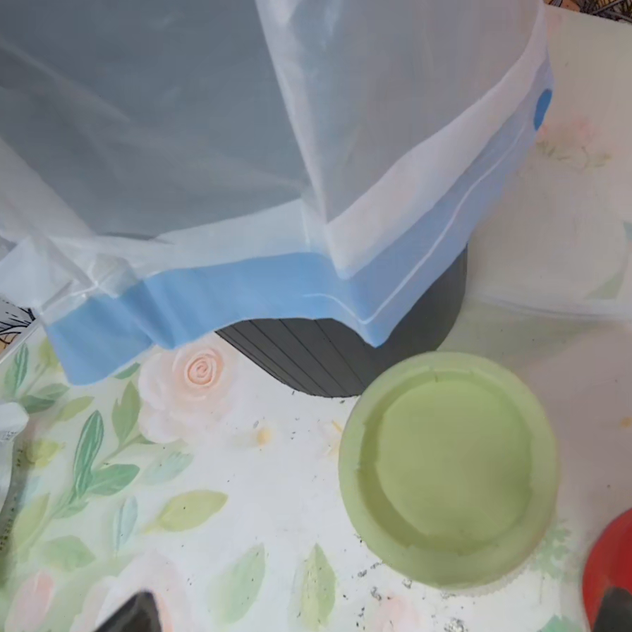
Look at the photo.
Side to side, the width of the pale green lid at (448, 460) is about 7.6 cm.
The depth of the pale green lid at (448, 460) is 17.0 cm.
